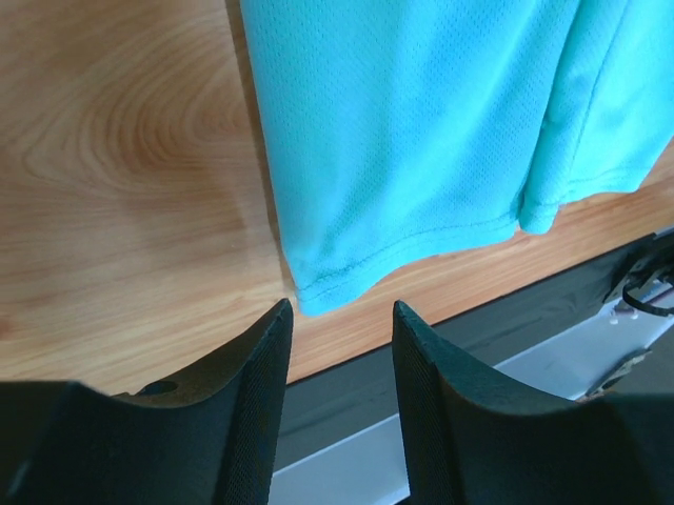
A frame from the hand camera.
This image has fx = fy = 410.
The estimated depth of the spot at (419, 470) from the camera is 9.4 centimetres.
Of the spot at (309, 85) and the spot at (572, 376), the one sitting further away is the spot at (572, 376).
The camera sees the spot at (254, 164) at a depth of 13.0 centimetres.
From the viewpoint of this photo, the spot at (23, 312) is 12.8 centimetres away.
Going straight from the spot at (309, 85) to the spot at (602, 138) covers 16.1 centimetres.
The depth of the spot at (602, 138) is 19.8 centimetres.
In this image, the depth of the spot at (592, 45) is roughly 13.6 centimetres.
